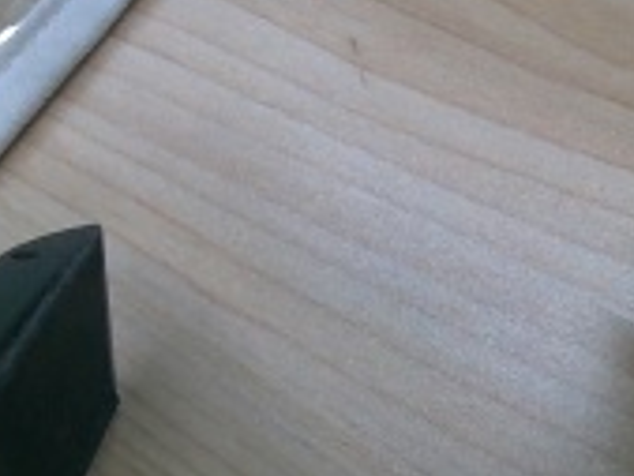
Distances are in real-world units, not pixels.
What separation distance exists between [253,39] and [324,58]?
0.013 meters

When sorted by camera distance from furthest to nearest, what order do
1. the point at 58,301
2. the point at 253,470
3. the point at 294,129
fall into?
the point at 294,129
the point at 253,470
the point at 58,301

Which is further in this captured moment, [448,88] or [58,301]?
[448,88]

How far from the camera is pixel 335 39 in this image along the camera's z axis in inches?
5.33

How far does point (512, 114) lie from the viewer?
12.8 centimetres

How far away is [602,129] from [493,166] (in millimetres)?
19

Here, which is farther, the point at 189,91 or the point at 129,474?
the point at 189,91

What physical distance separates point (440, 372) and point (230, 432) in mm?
29

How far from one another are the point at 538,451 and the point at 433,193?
4.0cm

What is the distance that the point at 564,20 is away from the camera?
137 mm

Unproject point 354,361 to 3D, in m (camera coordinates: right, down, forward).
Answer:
(0.005, 0.017, 0.111)

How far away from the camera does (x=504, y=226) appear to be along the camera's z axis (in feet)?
0.393

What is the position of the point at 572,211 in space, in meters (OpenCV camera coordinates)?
(0.038, -0.004, 0.121)

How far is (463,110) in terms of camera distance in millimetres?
129

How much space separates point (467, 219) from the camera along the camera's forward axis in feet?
0.395

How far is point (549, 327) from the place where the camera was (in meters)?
0.113

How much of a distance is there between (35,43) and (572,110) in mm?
87

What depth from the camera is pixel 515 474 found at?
104 mm

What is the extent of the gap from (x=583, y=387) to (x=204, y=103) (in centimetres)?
7.1

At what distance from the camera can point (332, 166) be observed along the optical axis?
0.409 ft

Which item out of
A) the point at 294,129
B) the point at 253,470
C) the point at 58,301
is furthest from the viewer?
the point at 294,129

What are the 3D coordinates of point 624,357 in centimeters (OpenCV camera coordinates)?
(4.2, 1.6, 11.1)
